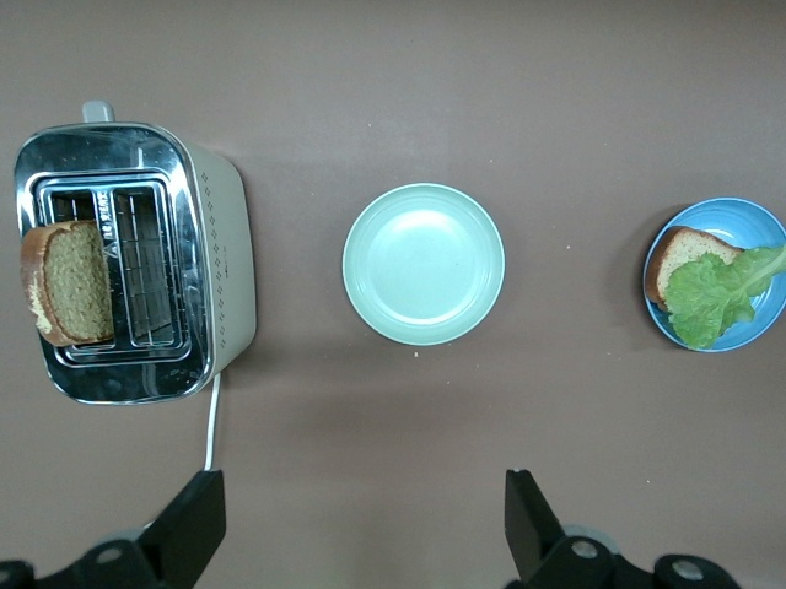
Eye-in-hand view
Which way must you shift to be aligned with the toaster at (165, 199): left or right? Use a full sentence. The lateral correction needed for the toaster at (165, 199) is to the left.
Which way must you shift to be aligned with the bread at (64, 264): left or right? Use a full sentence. The lateral correction needed for the bread at (64, 264) is to the left.
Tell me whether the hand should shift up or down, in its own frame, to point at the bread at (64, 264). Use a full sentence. To aim directly at the bread at (64, 264), the end effector must shift, in its own frame, up.
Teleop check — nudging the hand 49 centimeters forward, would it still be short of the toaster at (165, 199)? no
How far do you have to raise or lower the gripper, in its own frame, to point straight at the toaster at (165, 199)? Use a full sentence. The up/down offset of the toaster at (165, 199) from the tool axis, in the gripper frame, is 5.0 inches up.
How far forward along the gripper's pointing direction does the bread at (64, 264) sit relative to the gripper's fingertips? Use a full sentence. For the fingertips to be even with the bread at (64, 264), the arm must advance 8.9 inches.
